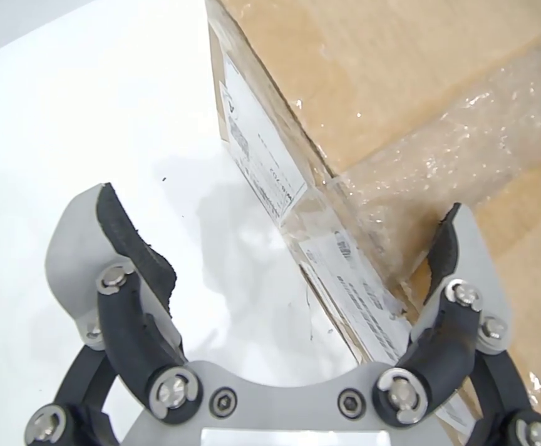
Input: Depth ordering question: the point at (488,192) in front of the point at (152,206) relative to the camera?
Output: yes
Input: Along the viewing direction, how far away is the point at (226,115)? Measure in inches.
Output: ~7.7 inches
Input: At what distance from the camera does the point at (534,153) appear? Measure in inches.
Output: ~4.7 inches
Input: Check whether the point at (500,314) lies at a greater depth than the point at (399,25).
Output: no
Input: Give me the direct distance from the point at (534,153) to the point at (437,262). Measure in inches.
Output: ~3.0 inches
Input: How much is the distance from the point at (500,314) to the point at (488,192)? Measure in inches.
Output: ~2.3 inches
